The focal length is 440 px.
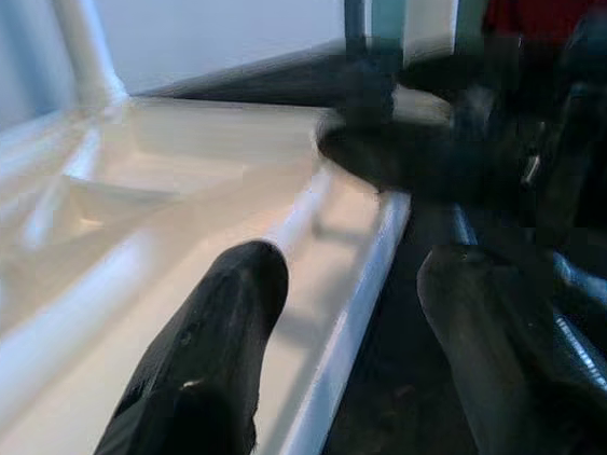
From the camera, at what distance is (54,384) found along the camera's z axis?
0.585 feet

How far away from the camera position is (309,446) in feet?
0.454

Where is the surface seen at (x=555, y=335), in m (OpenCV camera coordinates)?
(0.037, 0.016, 0.062)

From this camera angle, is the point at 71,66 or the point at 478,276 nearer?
the point at 478,276

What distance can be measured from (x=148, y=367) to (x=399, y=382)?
0.123 metres

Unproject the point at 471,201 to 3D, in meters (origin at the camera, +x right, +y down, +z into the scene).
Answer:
(0.054, -0.008, 0.137)

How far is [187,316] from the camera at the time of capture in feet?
0.226

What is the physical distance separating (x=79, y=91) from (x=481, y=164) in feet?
1.386

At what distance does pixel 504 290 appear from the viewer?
0.231ft

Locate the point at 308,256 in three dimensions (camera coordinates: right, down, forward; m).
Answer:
(0.003, 0.016, 0.231)

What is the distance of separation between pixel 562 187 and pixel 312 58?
775 mm

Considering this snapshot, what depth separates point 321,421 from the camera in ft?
0.479

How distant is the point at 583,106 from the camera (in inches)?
4.94

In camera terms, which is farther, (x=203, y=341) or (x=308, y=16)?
(x=308, y=16)

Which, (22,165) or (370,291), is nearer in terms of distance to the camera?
(370,291)

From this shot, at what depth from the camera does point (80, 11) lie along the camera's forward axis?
397 mm

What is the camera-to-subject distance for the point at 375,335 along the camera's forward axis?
184 millimetres

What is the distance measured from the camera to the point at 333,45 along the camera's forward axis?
2.953 ft

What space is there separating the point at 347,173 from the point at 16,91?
0.518 m

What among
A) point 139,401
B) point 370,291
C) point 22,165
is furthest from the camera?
point 22,165

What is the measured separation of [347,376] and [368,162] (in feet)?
0.269

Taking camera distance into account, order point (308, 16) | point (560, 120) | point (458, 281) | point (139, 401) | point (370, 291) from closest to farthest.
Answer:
point (139, 401) → point (458, 281) → point (560, 120) → point (370, 291) → point (308, 16)

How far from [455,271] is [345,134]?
0.083 metres
